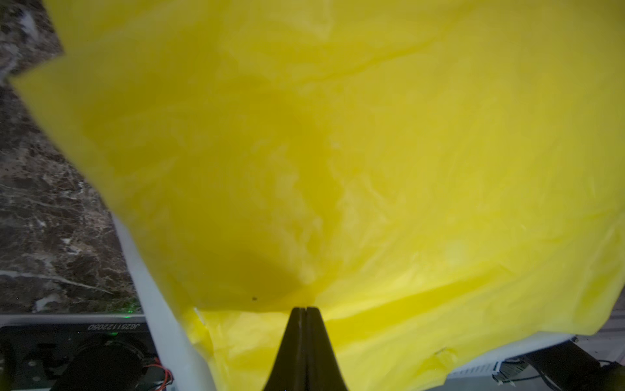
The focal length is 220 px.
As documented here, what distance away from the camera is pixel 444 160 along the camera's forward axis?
98mm

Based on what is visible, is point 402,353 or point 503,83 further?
point 402,353

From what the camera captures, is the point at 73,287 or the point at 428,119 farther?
the point at 73,287

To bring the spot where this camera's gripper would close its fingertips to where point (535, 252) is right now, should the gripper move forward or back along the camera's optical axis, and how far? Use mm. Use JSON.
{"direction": "forward", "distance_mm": 30}

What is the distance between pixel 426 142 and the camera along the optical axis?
0.095 metres

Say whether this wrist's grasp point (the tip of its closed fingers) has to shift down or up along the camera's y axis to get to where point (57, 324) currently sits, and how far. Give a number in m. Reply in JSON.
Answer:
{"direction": "down", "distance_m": 0.071}

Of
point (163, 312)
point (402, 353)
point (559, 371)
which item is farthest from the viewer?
point (559, 371)

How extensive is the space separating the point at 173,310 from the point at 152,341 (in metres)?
0.183

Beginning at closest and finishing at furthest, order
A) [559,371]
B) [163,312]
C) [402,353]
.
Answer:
[163,312] → [402,353] → [559,371]

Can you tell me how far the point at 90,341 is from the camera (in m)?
0.221

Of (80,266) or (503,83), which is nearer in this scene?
(503,83)

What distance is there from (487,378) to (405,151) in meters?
0.523

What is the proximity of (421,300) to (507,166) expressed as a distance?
7.8 centimetres

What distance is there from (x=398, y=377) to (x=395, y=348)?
3.3 centimetres

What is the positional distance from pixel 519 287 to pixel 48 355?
0.411 metres

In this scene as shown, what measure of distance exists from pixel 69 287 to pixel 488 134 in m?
0.348

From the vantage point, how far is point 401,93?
3.60 inches

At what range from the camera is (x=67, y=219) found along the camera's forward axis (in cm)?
19.2

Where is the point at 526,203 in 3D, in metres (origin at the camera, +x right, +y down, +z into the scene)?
(0.114, 0.004, 0.113)

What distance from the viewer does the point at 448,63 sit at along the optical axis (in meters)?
0.091

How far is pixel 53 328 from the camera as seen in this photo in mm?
218

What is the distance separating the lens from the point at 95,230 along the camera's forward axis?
0.199m

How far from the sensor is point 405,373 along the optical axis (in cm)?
15.2

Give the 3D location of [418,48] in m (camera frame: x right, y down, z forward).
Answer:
(0.046, -0.056, 0.090)

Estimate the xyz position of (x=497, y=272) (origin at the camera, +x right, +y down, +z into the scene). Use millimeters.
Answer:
(111, 42, 126)

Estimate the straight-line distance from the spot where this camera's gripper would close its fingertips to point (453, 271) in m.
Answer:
0.084

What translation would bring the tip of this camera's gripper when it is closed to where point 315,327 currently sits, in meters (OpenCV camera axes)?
(0.003, -0.006, -0.017)
